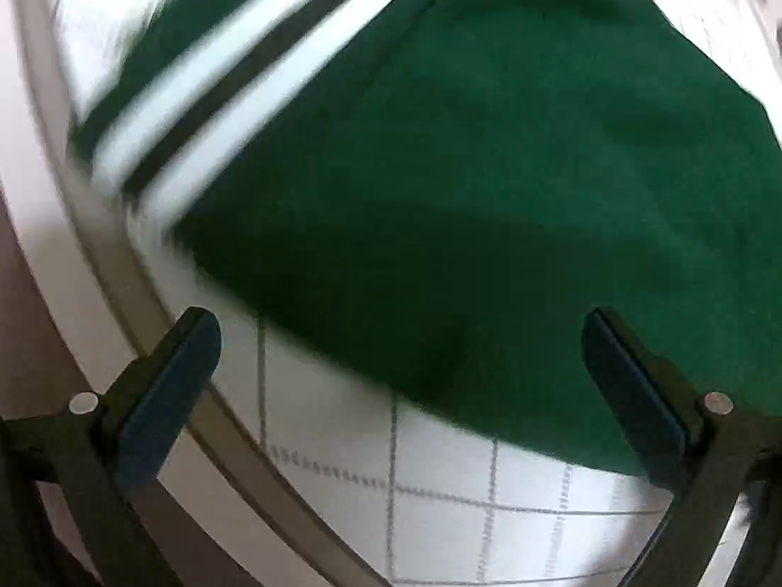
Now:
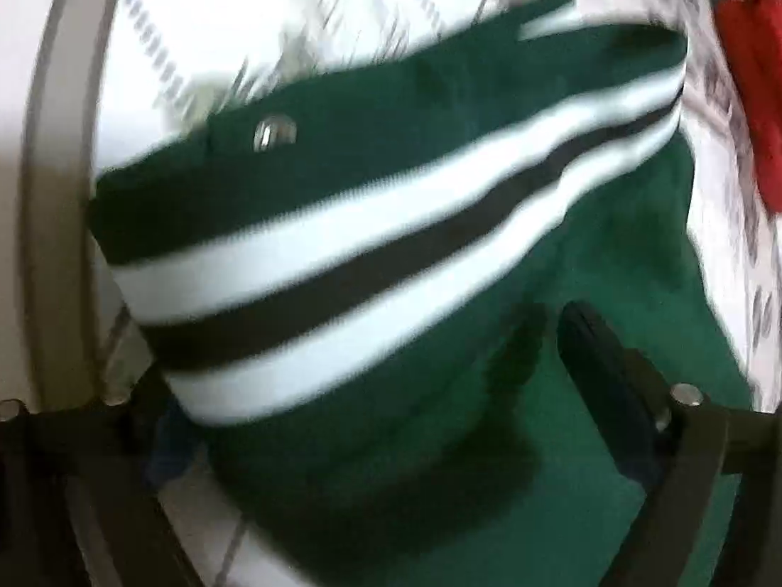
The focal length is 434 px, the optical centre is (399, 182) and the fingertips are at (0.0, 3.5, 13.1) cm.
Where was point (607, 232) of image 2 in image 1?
out of view
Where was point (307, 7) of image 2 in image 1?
out of view
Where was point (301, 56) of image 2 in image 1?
out of view
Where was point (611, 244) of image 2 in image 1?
[510, 0]
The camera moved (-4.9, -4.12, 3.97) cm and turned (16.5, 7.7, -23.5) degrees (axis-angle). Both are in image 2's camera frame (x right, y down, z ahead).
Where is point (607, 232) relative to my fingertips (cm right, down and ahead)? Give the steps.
In image 1: out of view, so can't triangulate
Depth by eye ≈ 17.4 cm
Right of the camera ≈ 9.1 cm
Down from the camera ≈ 2.2 cm
From the fingertips = (right, down, depth) - fingertips = (9.1, 2.2, 17.4) - (0.0, 3.5, 13.1) = (9.1, -1.3, 4.3) cm
Would the fingertips close on that exact spot? no
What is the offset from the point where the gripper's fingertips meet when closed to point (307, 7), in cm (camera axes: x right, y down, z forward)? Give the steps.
In image 1: out of view, so can't triangulate
Depth by eye ≈ 14.3 cm
Right of the camera ≈ -3.3 cm
Down from the camera ≈ -6.2 cm
From the fingertips = (right, down, depth) - fingertips = (-3.3, -6.2, 14.3) - (0.0, 3.5, 13.1) = (-3.3, -9.7, 1.2) cm
Would the fingertips close on that exact spot? no
